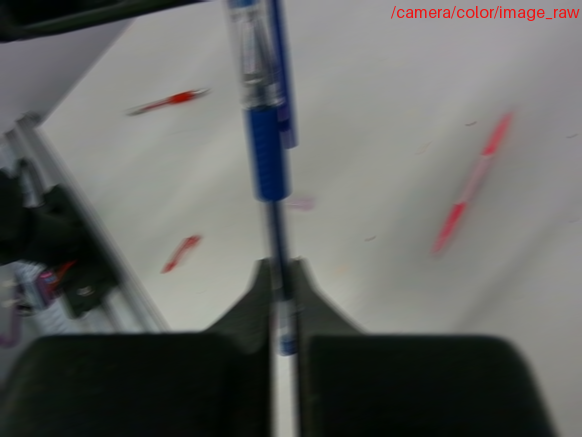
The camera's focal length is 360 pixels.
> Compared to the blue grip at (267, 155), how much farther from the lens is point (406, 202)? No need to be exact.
216 millimetres
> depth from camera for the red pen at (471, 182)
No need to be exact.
296 millimetres
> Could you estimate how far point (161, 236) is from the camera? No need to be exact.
407 millimetres
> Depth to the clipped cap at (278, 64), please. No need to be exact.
90 millimetres
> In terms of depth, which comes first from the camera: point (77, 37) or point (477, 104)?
point (477, 104)
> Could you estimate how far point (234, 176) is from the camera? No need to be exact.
396 millimetres
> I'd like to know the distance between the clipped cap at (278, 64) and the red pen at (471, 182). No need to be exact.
258 millimetres
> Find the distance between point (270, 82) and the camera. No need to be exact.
91 millimetres
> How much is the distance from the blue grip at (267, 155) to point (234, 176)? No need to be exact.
304 millimetres
